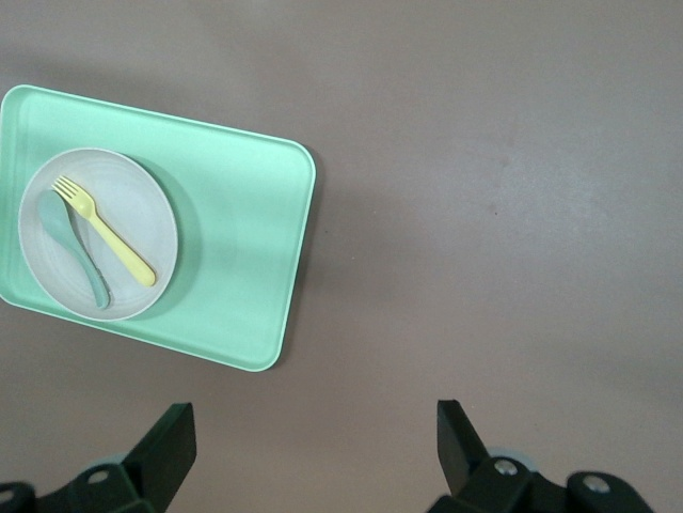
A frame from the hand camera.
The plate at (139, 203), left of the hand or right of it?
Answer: Left
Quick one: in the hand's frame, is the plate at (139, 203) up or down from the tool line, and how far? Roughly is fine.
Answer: 9 centimeters up
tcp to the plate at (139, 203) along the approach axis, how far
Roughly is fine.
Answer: 33 centimeters
